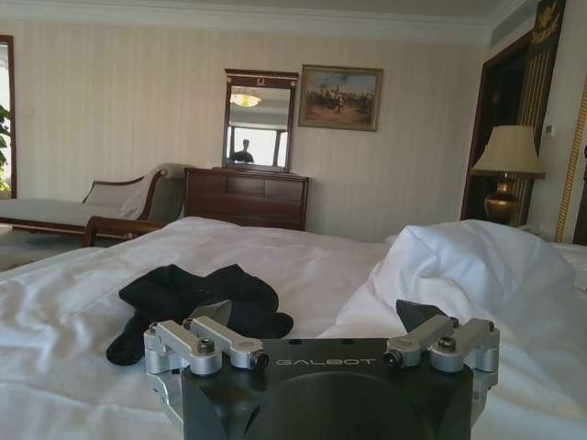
more remote of the point at 270,332 and the point at 16,59	the point at 16,59
the point at 568,36 vs the point at 336,97 nearer	the point at 568,36
camera-to-point at 406,215 distance	365cm
the point at 287,151 → the point at 270,332 length	314cm
camera-to-point at 306,111 distance	358cm
the point at 287,151 z-depth	362cm
the point at 16,59 ↔ the point at 336,97 distance	332cm
